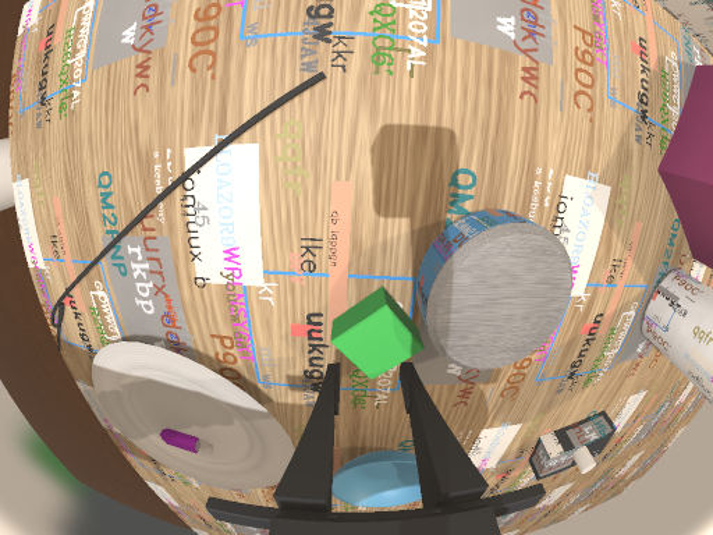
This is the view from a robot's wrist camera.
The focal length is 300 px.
how much sideways and how much vertical for the gripper to target the block at (376, 335)
I need it in cm.
Answer: 0.3 centimeters right and 2.7 centimeters up
In this image, is the box at (568, 440) less than 20 centimeters from the tips of the fingers?
Answer: no
What left-right shift would put the TCP in line with the plate at (191, 408)? I need it in cm.
Answer: 14.5 centimeters left
what is distance of the bowl at (378, 479) to the camera
I need it in cm.
Answer: roughly 24.7 centimeters
How should the TCP move, along its own three axes, to reach the cap? I need it in cm.
Answer: 21.5 centimeters right, 13.1 centimeters down and 2.4 centimeters back
